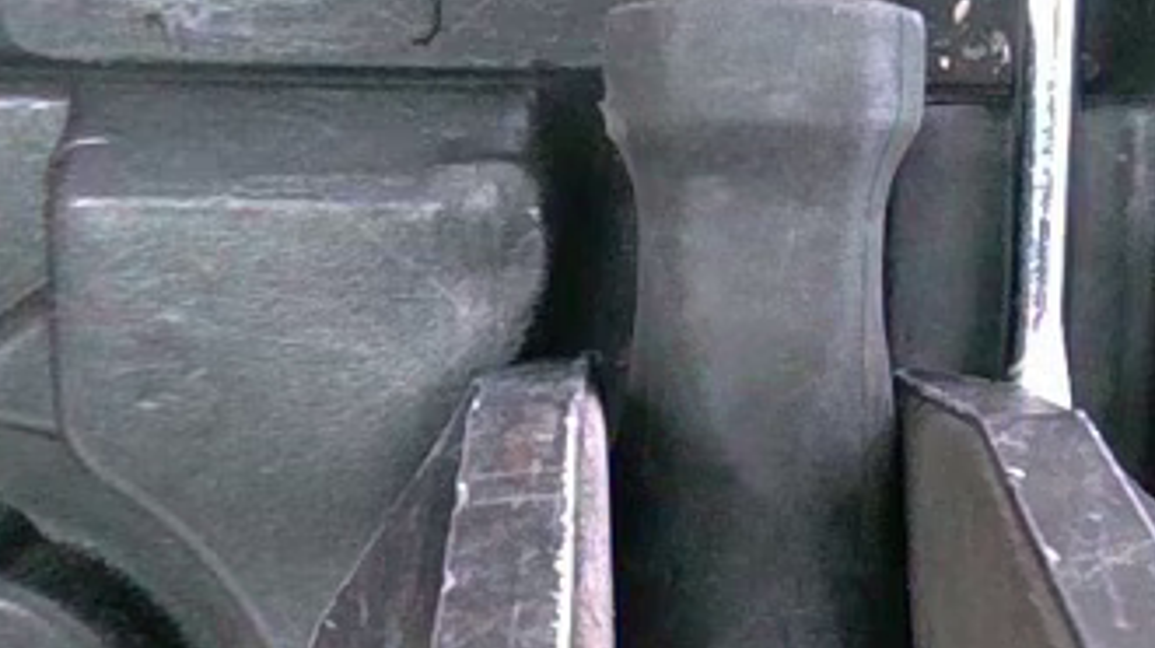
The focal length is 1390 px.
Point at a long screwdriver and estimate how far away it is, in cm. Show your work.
Position in the image: (761, 110)
Opposite edges: (635, 192), (887, 192)
Span in pixels = 887 − 635 = 252 px
Physical span ≈ 1.6 cm
Depth = focal length × physical span ÷ span in pixels = 1390 × 1.6 ÷ 252 = 8.8 cm
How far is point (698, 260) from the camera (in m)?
0.087
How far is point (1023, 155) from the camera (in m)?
0.107
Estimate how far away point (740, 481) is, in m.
0.089
